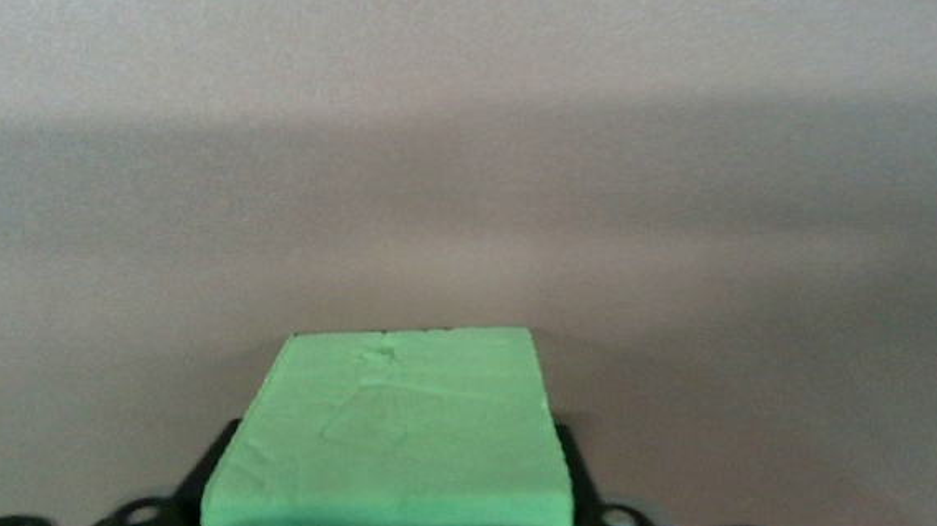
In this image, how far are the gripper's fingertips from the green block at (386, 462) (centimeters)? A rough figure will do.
Looks like 6cm.
